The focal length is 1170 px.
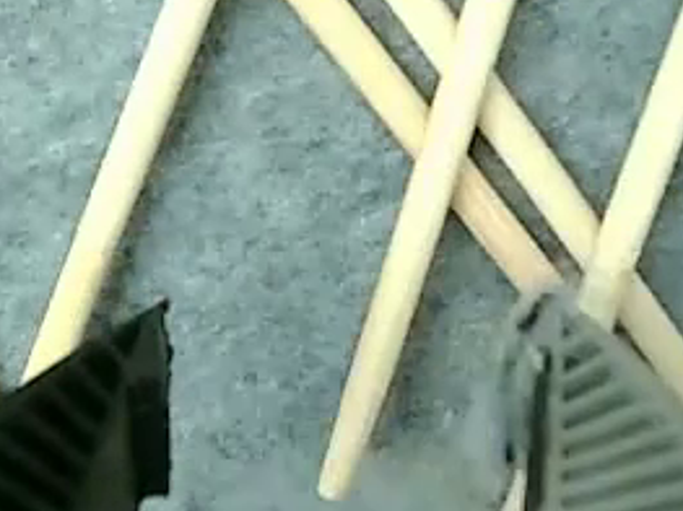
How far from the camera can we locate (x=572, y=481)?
10.2 centimetres

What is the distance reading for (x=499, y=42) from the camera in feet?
0.456

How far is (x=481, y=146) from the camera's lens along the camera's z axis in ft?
0.497

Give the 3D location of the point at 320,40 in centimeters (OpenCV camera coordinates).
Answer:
(-0.2, -2.6, 14.0)

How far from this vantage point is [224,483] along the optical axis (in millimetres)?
173

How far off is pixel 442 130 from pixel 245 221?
2.9 centimetres

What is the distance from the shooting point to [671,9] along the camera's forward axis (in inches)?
5.64

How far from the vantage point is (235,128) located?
146 millimetres

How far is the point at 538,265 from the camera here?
0.157m

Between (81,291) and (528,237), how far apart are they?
59 mm

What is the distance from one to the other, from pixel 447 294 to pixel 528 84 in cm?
3.1

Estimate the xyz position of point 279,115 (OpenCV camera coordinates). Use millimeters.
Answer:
(-8, -18, 146)

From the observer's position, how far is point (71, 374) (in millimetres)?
120

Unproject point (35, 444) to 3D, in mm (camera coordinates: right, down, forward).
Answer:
(-29, 18, 109)

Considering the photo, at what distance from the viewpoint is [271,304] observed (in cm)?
15.9

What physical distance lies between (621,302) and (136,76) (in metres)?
0.071
